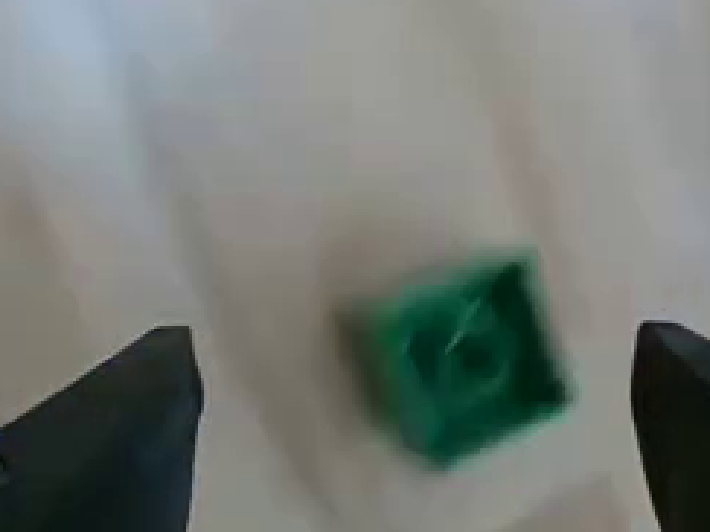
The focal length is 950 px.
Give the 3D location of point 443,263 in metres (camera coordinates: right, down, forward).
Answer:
(0.018, -0.001, 0.198)

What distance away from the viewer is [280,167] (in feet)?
0.607

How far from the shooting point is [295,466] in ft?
0.618

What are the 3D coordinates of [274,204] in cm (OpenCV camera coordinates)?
(-1.6, -1.2, 18.5)

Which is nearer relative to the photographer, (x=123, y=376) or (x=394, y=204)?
(x=123, y=376)

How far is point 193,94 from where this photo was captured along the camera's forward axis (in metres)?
0.178

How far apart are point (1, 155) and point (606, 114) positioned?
0.420ft

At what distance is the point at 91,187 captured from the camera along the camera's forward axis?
172 mm

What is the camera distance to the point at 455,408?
0.581 feet

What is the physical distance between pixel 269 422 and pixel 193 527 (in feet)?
0.079

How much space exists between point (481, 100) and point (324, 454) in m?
0.080

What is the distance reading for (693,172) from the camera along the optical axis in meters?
0.220

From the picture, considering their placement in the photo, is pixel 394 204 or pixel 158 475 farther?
pixel 394 204

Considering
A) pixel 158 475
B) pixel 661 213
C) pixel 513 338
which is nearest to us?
pixel 158 475

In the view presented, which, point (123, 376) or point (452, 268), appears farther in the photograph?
point (452, 268)

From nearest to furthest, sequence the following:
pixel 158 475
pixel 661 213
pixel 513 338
pixel 158 475 → pixel 513 338 → pixel 661 213

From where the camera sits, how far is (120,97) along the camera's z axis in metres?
0.174

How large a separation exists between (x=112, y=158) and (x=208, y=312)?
34 mm

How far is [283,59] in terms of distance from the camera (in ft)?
0.605

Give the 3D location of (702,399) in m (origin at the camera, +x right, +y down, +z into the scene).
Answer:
(0.032, 0.012, 0.090)

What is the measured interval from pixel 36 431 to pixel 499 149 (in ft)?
0.466

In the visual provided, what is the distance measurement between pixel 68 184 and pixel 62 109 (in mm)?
14

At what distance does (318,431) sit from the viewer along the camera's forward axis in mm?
190
